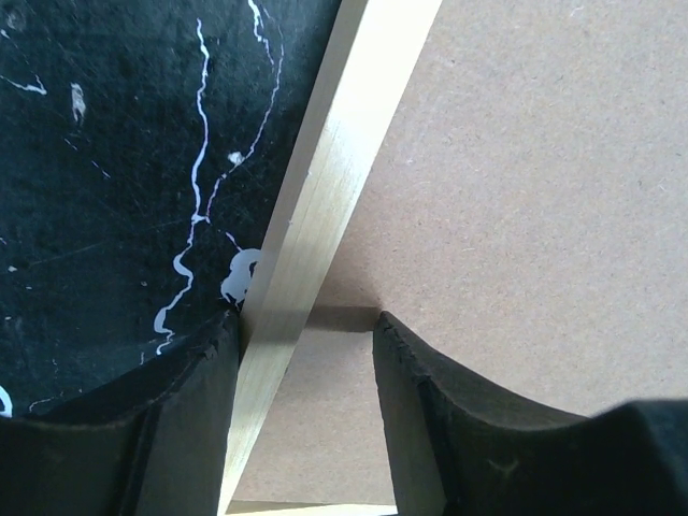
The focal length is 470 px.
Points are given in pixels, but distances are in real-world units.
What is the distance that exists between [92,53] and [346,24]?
55 mm

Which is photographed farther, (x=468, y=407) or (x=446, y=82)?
(x=446, y=82)

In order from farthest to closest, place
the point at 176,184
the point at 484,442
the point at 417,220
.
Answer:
the point at 417,220 → the point at 176,184 → the point at 484,442

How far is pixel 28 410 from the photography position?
0.474 feet

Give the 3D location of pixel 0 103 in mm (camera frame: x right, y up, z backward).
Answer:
(-73, 33, -94)

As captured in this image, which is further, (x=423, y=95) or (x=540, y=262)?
(x=540, y=262)

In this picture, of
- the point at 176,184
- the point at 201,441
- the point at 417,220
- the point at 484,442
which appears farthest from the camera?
the point at 417,220

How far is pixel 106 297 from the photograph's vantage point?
0.422 feet

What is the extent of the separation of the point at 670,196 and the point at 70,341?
19.1 centimetres

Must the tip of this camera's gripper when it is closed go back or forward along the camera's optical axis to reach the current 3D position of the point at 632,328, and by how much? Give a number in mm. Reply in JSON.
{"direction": "forward", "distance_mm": 36}

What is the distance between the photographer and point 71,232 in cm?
11.5

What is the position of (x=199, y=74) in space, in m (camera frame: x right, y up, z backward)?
(-0.033, 0.041, -0.103)

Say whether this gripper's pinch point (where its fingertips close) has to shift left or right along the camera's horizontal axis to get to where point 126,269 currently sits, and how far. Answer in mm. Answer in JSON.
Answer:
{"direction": "left", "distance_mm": 49}

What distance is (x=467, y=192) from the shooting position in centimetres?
13.6

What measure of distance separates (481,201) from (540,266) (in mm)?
37

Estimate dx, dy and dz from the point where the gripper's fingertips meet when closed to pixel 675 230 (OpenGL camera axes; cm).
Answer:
(12.3, 2.8, -1.2)

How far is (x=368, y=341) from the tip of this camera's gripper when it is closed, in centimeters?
2.6

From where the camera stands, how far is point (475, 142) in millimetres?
127

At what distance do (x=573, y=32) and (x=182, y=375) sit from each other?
120mm

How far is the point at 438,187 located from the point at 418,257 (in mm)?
24

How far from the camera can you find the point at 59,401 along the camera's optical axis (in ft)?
0.48

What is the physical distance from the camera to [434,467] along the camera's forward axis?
0.08m

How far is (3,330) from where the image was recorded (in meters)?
0.12

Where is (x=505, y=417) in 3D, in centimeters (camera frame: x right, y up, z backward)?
(2.3, -2.3, -6.7)

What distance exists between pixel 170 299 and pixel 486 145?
0.329 ft

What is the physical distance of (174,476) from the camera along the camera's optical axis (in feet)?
0.25

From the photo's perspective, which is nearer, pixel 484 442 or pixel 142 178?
pixel 484 442
